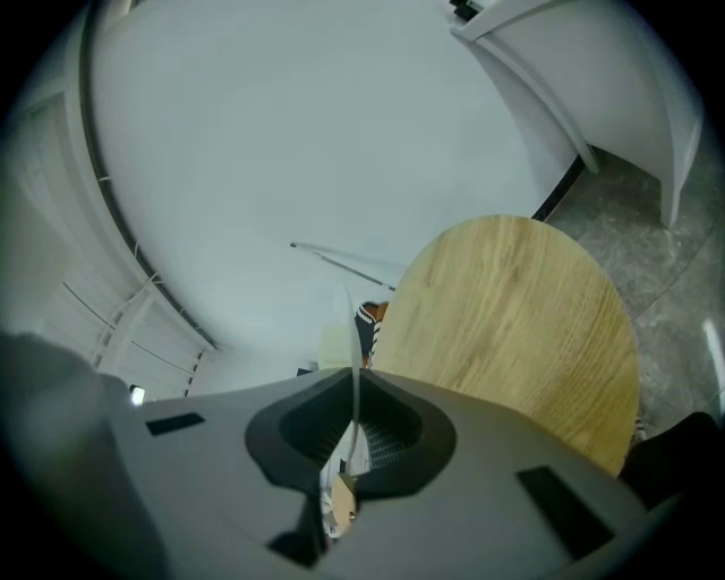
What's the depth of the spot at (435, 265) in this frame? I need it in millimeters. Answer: 345 millimeters
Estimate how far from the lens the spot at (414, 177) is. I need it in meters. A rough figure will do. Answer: 0.54 meters
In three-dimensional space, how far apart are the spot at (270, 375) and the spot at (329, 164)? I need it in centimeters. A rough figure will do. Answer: 297 centimeters
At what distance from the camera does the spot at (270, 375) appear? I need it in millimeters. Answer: 2397 millimeters
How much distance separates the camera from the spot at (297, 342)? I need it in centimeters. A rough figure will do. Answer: 184 centimeters
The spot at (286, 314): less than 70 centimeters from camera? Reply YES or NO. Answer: NO
